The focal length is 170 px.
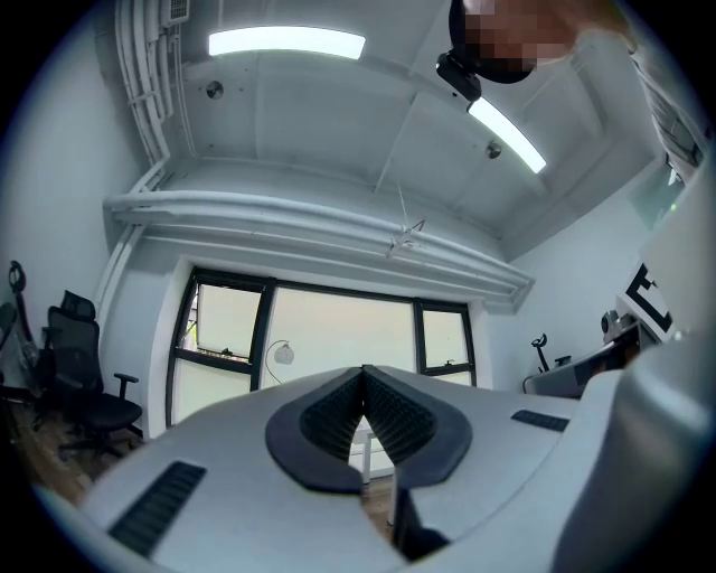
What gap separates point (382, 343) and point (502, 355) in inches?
69.13

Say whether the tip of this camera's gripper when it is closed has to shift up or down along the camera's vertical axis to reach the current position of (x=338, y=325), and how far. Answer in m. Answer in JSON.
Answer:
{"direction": "down", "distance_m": 0.363}

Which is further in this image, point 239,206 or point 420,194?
point 420,194

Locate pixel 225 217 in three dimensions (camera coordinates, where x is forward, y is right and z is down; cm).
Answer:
(107.7, -105.8, -53.4)

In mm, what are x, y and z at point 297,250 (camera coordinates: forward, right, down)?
(1534, -593, -333)

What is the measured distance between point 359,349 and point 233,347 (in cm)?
124.7

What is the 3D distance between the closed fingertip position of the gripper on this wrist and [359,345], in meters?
1.686

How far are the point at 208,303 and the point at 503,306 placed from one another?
3925 millimetres

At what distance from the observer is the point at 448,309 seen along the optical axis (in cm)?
211.1

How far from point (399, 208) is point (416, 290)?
1.077m

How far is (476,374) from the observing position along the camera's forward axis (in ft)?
6.078

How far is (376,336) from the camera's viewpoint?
1.785 m

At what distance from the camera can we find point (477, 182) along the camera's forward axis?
78.30 inches

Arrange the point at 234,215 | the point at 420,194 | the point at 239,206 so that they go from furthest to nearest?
1. the point at 420,194
2. the point at 234,215
3. the point at 239,206

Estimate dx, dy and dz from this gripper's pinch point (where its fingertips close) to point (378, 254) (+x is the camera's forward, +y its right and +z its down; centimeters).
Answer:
(144.0, 17.1, -33.8)

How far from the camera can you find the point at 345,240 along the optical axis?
1.373 metres

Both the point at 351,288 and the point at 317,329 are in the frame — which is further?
the point at 351,288

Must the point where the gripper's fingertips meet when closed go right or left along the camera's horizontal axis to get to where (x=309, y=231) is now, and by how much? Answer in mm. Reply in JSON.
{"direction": "left", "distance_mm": 404}

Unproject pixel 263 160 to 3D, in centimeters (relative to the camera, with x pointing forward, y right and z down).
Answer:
(162.8, -117.6, -152.9)

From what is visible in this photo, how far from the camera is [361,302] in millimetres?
1894

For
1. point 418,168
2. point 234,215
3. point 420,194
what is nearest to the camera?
point 234,215

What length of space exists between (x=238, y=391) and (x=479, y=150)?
3816 mm

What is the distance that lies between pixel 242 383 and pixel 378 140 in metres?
2.952

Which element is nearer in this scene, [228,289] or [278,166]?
[228,289]

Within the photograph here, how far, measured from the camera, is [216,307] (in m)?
1.398

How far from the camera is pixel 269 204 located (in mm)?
1021

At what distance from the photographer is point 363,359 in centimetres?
164.5
